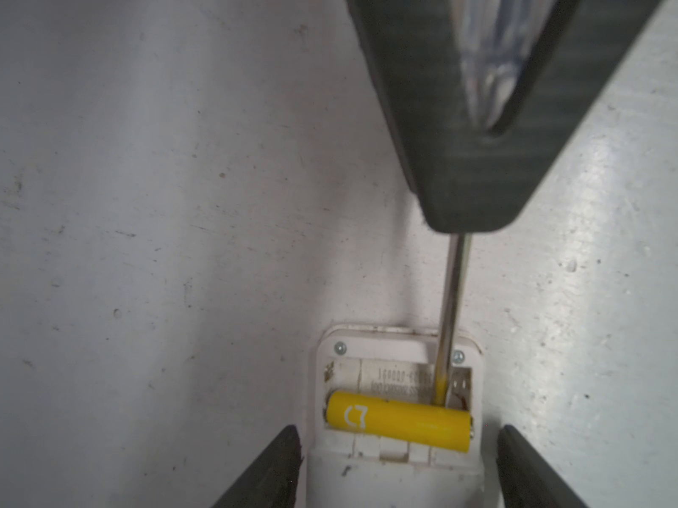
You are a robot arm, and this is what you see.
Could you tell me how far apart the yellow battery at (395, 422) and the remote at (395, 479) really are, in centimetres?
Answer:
About 1.7 centimetres
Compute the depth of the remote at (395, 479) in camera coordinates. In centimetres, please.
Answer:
About 8.3 centimetres
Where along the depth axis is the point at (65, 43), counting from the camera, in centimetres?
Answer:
About 14.2 centimetres
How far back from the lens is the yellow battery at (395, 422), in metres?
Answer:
About 0.084 metres
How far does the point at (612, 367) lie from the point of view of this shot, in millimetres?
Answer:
About 74 millimetres
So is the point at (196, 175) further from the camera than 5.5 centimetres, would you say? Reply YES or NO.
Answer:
YES
